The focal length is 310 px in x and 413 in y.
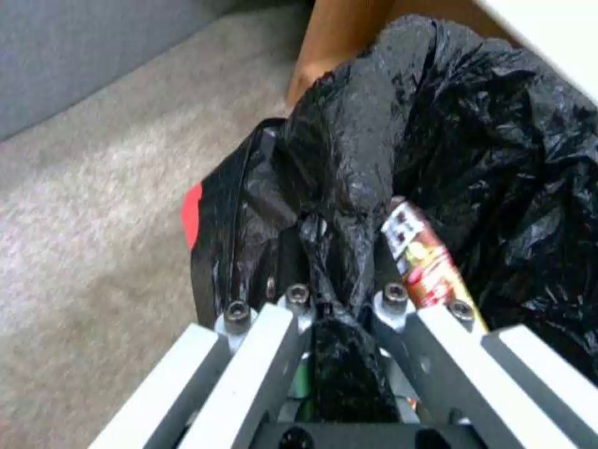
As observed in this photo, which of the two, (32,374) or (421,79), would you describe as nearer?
(421,79)

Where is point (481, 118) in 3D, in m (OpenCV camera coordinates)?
(0.110, -0.047, 0.180)

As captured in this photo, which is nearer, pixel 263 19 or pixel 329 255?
pixel 329 255

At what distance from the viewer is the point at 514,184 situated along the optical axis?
0.183 metres

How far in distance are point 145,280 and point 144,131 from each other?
0.187 meters

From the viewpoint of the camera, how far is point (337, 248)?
10.7 cm

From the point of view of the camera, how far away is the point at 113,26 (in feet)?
1.278

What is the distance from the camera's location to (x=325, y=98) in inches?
5.20

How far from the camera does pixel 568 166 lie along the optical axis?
0.174 meters

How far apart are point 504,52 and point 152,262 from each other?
1.216 feet

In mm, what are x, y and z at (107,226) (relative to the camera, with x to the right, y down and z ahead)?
(-232, 2, 367)

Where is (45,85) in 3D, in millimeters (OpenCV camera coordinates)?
(-295, -122, 351)

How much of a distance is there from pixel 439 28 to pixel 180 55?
0.514 metres

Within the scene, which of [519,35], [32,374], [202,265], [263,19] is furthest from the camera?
[263,19]

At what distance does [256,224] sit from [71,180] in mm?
360

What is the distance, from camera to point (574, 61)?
31.7 cm

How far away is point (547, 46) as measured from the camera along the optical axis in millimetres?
326

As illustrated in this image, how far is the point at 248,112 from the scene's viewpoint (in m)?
0.561

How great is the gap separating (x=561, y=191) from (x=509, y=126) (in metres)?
0.040

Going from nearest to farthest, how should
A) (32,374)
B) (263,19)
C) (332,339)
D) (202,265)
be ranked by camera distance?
(332,339)
(202,265)
(32,374)
(263,19)

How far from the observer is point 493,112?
0.179m

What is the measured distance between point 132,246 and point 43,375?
0.127 m

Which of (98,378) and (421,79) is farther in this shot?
(98,378)
